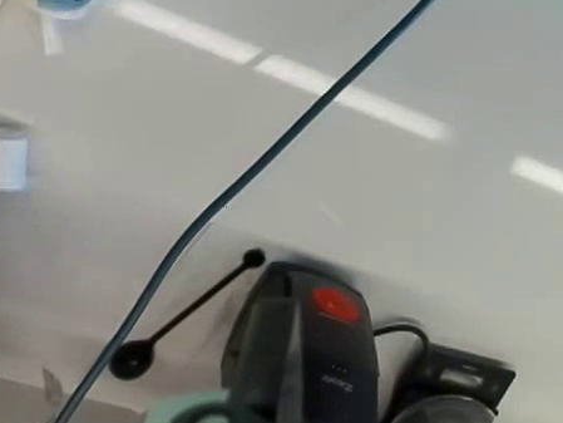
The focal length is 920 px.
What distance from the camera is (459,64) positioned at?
849 mm

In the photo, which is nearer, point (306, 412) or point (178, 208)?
point (306, 412)

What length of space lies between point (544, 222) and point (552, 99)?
141mm

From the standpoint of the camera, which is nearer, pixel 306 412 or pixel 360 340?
pixel 306 412

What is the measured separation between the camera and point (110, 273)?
0.93 metres

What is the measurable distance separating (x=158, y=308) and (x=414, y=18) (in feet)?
1.28

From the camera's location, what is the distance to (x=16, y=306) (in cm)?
94.0

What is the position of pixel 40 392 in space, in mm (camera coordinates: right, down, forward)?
(-249, 190, 993)

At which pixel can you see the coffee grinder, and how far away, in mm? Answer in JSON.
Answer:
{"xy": [335, 365], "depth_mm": 818}

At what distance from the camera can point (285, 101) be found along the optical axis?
855mm

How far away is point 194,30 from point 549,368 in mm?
568

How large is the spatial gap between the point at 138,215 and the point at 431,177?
0.29m

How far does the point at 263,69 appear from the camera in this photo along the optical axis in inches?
32.97

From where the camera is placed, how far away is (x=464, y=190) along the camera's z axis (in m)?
0.92

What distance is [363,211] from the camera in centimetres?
92.1

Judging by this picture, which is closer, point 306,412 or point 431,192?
point 306,412

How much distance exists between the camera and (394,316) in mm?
991

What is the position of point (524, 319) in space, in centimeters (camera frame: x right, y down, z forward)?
(27.3, 12.1, 100.9)
